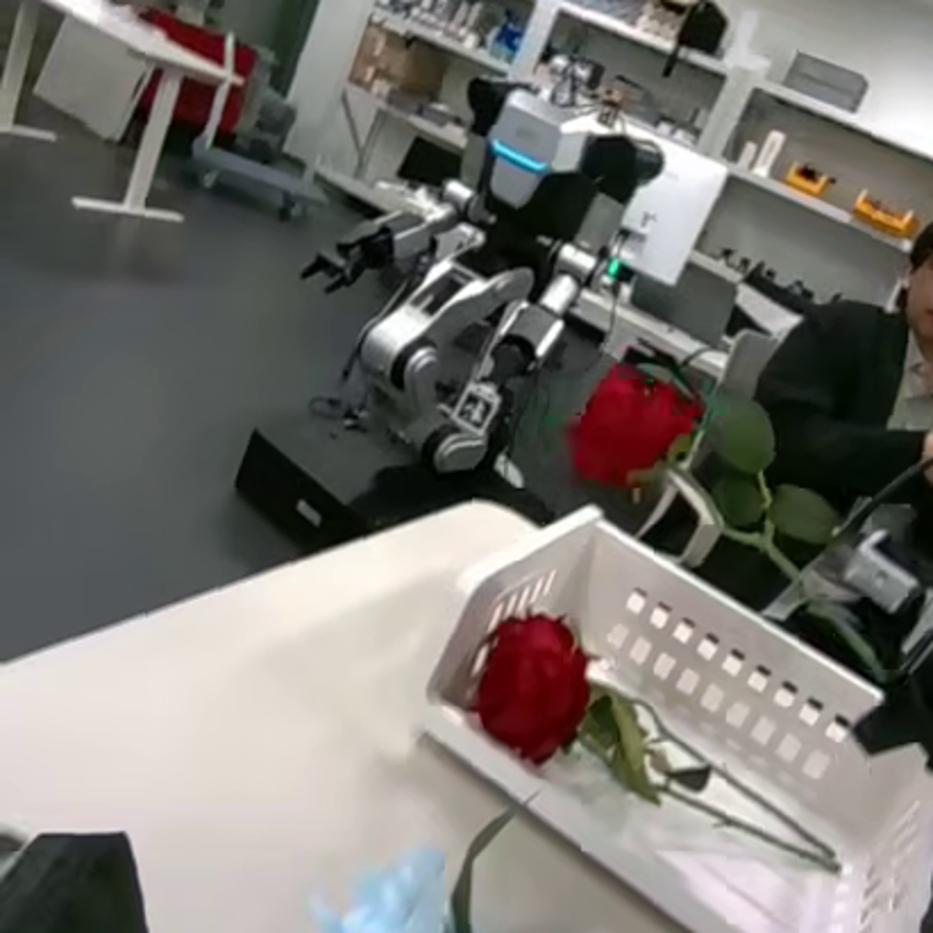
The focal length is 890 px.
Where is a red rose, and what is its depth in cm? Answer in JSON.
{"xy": [534, 691], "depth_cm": 57.3}
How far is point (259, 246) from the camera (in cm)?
472.5
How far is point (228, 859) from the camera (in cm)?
47.0
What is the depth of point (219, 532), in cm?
217.3
